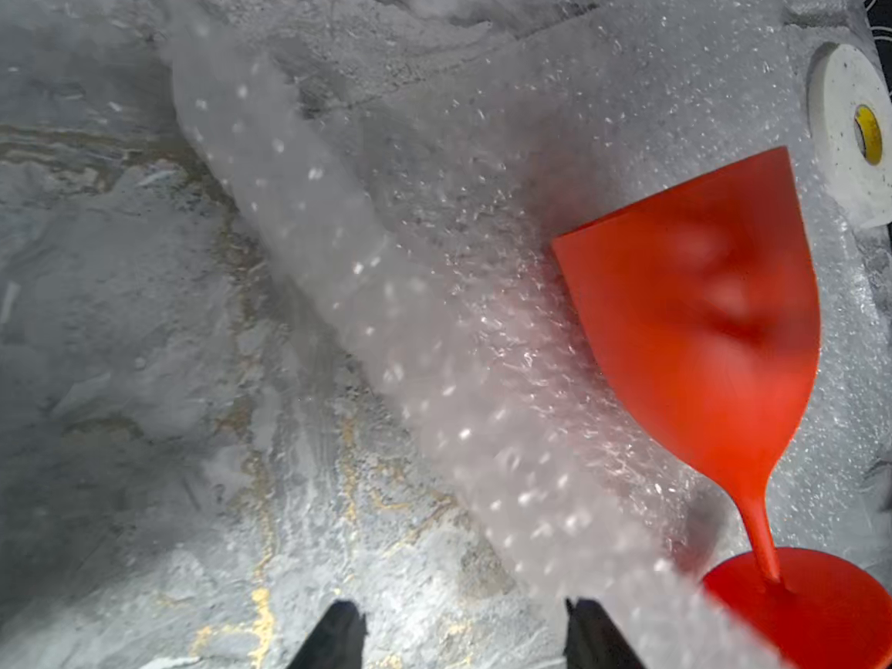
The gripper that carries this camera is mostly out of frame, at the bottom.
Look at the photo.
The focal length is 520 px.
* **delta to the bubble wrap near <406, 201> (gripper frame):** 0.9 inches to the left, 1.9 inches up, 4.9 inches forward
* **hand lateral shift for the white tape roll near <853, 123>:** 10.9 inches to the right
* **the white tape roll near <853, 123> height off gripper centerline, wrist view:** 2.1 inches up
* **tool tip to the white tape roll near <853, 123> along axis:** 13.4 inches
